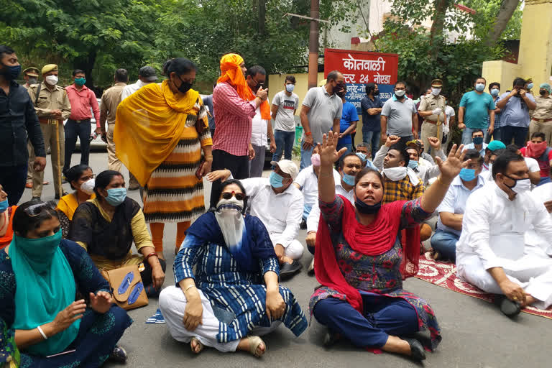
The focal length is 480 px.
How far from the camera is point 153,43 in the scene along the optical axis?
19.1 m

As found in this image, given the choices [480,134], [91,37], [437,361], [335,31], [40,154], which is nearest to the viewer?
[437,361]

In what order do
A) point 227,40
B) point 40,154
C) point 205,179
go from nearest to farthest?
point 40,154, point 205,179, point 227,40

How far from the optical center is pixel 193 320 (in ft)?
10.1

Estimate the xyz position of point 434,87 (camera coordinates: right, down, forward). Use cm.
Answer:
(332, -203, 1014)

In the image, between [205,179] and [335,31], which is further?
[335,31]

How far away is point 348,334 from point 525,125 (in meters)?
8.21

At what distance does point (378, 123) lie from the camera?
9844mm

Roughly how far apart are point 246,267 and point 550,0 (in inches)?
541

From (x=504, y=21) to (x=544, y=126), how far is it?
21.2ft

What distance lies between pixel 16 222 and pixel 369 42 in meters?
18.8

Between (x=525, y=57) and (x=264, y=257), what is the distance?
532 inches

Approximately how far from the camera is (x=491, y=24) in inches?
603

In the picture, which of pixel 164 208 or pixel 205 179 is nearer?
pixel 164 208

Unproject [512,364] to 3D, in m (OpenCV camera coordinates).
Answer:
(1.55, 1.18, 3.17)

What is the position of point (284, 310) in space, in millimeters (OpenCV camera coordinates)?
(60, 841, 3209)

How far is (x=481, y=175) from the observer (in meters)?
5.88

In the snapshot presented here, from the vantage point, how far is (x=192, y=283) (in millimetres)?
3186

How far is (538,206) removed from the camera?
438 cm

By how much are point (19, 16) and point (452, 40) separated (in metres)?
20.8

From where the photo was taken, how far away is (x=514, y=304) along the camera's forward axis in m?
3.86

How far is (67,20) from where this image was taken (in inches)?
642

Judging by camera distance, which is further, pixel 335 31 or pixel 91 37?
pixel 335 31
